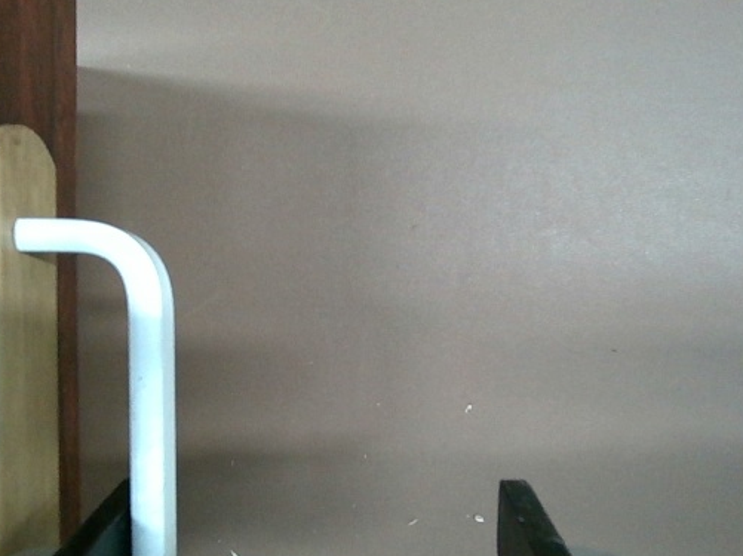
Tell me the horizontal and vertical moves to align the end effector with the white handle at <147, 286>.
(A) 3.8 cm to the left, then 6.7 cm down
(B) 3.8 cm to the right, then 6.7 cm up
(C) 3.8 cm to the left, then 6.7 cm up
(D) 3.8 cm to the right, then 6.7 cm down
C

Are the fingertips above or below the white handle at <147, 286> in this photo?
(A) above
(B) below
B

